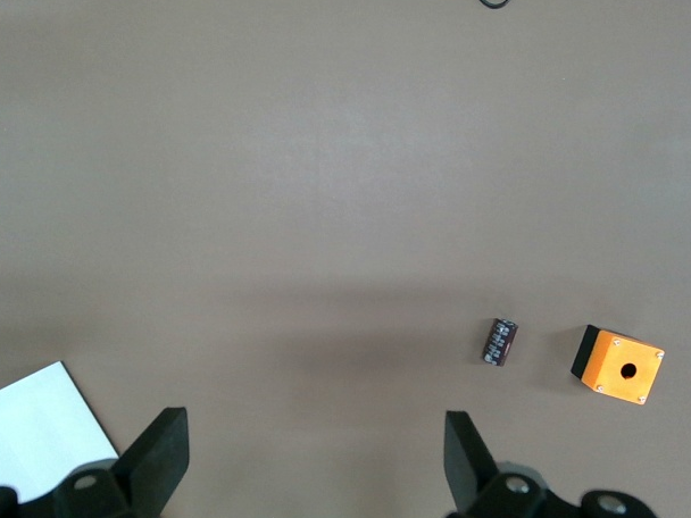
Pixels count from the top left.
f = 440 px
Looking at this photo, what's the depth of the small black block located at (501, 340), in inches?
roughly 23.7 inches

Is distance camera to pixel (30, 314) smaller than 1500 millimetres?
yep

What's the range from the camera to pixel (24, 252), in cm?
roughly 63.0 centimetres

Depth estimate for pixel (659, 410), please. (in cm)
roughly 63.6 centimetres

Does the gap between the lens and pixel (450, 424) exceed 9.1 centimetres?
yep

